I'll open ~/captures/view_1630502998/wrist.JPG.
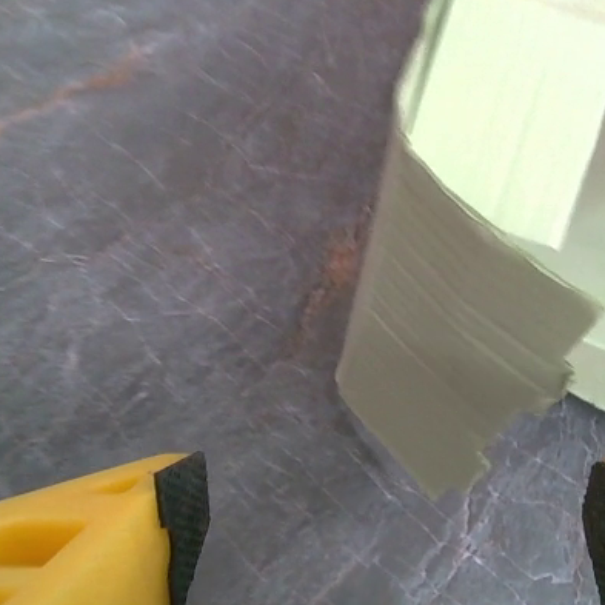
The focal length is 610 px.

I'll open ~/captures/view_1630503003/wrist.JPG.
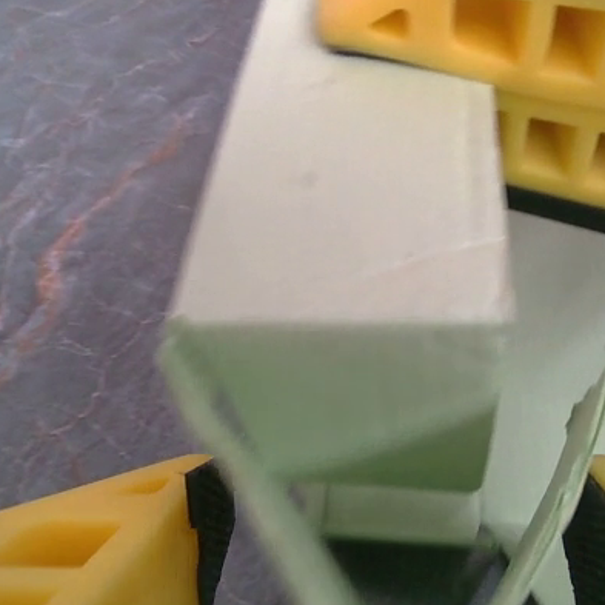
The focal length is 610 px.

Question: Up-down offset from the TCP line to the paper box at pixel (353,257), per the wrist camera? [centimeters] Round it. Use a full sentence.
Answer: In the wrist view, the vertical jog that puts the tool tip in line with the paper box at pixel (353,257) is 4 cm up.

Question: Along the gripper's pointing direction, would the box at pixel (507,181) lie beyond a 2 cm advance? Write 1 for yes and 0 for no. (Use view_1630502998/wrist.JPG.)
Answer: 1

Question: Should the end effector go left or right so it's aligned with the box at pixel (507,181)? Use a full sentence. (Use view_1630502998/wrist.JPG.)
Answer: With the gripper as reference, the box at pixel (507,181) sits to the right.

